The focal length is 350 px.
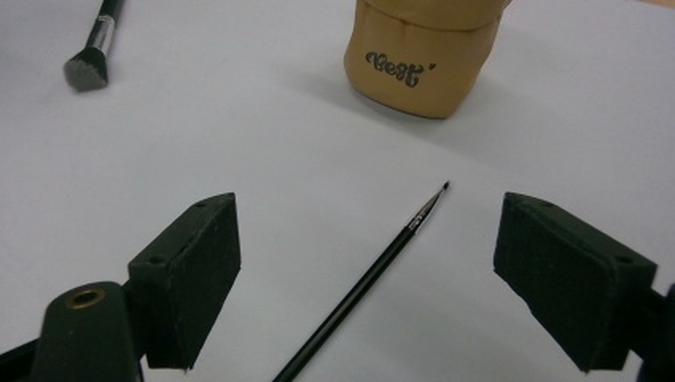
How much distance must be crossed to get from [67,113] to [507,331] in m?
0.278

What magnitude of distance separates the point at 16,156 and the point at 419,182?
234 mm

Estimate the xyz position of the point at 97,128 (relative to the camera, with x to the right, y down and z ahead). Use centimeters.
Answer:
(-14.9, -3.9, 21.4)

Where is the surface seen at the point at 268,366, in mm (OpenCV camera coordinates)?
(-27, 70, 136)

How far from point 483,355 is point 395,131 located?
0.123 meters

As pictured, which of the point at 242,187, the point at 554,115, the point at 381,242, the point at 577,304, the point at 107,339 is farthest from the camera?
the point at 554,115

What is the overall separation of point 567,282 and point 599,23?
0.274 m

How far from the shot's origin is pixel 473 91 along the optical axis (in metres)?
0.220

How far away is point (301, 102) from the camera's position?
219 mm

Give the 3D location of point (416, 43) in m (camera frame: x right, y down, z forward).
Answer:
(0.039, -0.071, 0.167)

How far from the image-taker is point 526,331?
0.459 feet

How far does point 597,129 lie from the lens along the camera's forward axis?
0.198 m

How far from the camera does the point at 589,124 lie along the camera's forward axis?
0.200 m

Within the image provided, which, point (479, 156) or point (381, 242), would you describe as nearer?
point (381, 242)

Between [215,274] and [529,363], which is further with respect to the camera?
[529,363]

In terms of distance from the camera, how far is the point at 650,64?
0.749ft

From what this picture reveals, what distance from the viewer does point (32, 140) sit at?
0.209 meters

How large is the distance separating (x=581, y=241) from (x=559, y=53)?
0.731ft

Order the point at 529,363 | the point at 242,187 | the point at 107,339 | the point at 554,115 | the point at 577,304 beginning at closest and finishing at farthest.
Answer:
the point at 107,339
the point at 577,304
the point at 529,363
the point at 242,187
the point at 554,115

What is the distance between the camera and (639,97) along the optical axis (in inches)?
8.32

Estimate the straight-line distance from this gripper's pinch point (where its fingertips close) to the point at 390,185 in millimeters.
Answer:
73

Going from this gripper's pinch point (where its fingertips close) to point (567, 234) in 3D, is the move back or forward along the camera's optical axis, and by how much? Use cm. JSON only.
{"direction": "back", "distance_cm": 3.8}

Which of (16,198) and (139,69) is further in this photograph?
(139,69)

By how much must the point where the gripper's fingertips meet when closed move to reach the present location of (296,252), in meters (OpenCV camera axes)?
(-0.028, 0.022, 0.051)

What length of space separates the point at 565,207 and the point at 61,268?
0.246 m

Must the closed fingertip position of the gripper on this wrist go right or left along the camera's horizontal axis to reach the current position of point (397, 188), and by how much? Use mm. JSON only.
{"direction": "right", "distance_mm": 23}

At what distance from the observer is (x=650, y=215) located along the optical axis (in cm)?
16.7
